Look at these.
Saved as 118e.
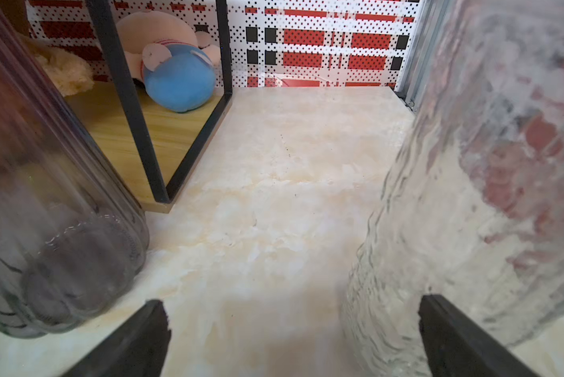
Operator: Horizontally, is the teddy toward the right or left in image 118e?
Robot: left
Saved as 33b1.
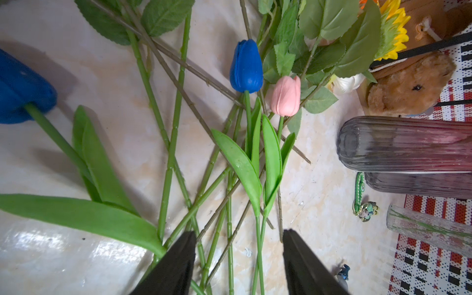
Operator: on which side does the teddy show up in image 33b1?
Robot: right
